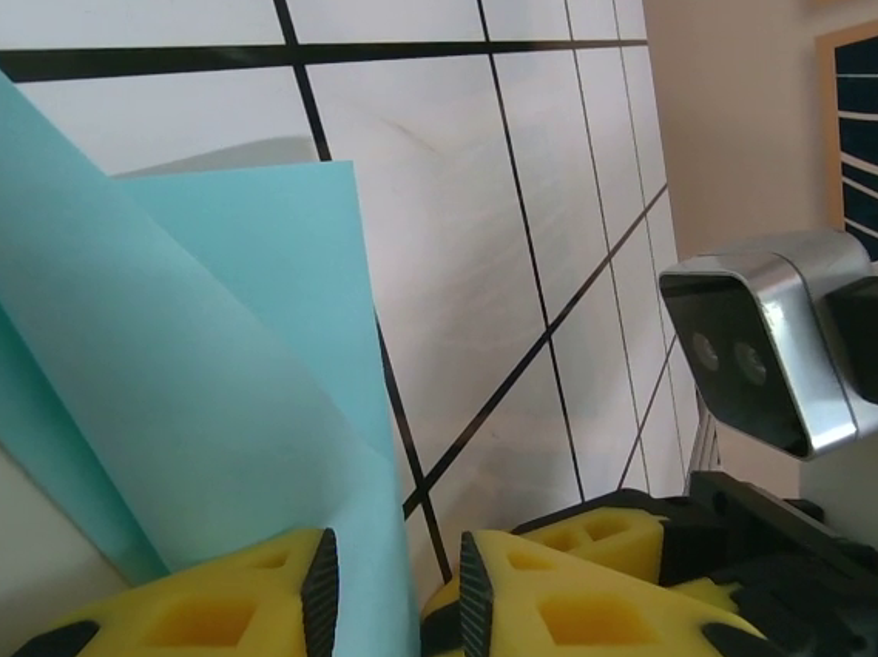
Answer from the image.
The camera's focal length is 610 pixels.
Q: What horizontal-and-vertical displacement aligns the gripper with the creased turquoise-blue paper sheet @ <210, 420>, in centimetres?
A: 2.8 centimetres left, 2.2 centimetres up.
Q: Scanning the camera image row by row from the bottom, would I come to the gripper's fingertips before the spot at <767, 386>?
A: Yes.
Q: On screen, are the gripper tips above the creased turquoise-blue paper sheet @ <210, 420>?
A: No.
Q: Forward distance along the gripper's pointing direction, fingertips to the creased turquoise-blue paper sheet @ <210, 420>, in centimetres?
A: 0.5 centimetres.
